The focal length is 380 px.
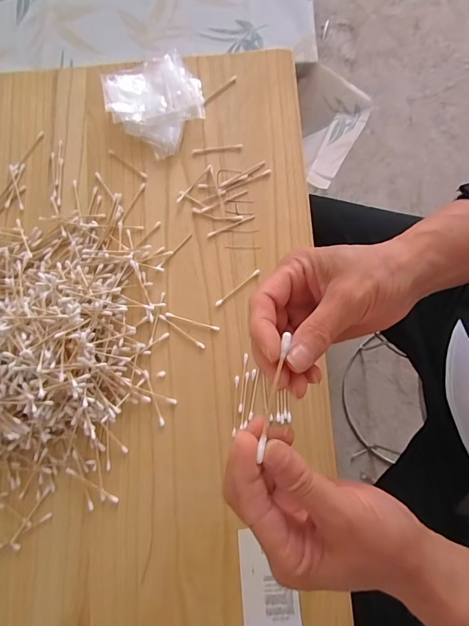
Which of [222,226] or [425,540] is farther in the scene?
[222,226]

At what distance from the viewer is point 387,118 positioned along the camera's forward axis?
3.469ft

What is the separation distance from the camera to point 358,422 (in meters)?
0.922

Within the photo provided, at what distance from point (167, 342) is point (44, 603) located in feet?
1.040

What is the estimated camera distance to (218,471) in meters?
0.453

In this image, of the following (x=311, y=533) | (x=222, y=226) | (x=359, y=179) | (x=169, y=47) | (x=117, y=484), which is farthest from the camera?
(x=359, y=179)

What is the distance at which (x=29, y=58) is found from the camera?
0.647 metres

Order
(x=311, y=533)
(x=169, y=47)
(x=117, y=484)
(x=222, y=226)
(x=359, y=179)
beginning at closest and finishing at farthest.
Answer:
(x=311, y=533) → (x=117, y=484) → (x=222, y=226) → (x=169, y=47) → (x=359, y=179)

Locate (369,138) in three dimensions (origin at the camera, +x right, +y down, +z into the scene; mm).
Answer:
(370, -480, 1049)

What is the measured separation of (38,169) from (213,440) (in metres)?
0.442

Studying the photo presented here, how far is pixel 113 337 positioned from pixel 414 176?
910 mm

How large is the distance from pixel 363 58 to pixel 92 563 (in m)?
1.322

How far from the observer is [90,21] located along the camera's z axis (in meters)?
0.628

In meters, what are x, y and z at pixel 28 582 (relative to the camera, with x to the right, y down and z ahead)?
(-0.231, 0.302, 0.427)

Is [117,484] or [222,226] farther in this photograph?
[222,226]

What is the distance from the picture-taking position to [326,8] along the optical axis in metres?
1.130

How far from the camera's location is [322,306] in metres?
0.230

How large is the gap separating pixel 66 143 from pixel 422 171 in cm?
88.5

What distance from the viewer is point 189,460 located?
0.455 m

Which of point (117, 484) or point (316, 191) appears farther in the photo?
point (316, 191)

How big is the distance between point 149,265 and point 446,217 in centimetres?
34.8

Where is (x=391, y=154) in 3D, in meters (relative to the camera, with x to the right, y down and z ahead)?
(0.427, -0.430, 1.036)

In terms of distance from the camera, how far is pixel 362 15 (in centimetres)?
111.4
